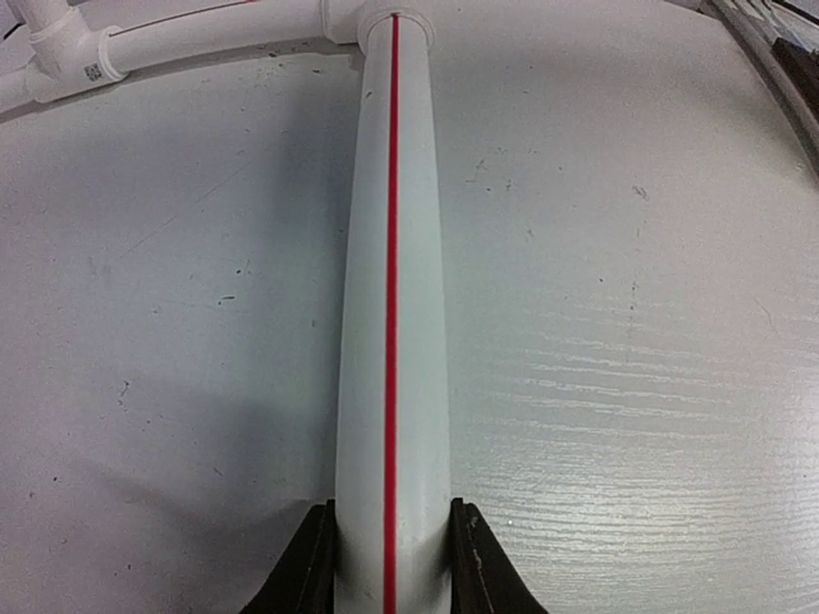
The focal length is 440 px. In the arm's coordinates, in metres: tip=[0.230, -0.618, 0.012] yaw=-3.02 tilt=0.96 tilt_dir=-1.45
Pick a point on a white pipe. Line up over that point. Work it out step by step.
White pipe: pixel (422, 399)
Spot straight below the gripper: (400, 519)
Gap right in the image ≈ 0.005 m
Gap up in the image ≈ 0.025 m
Image right, in the arm's axes = (cos(yaw), sin(yaw)) = (cos(-3.02), sin(-3.02)) = (-0.993, -0.121)
Image up, in the arm's axes = (-sin(yaw), cos(yaw)) = (0.121, -0.993)
Move = gap right * image right + gap up * image up = 0.005 * (-0.993, -0.121) + 0.025 * (0.121, -0.993) = (-0.002, -0.025) m
New position = tip + move = (0.230, -0.618) + (-0.002, -0.025) = (0.228, -0.643) m
Distance to move = sqrt((-0.002)^2 + (-0.025)^2) = 0.025 m
Lined up before moving (within 0.02 m)? 0.025 >= 0.02, so no
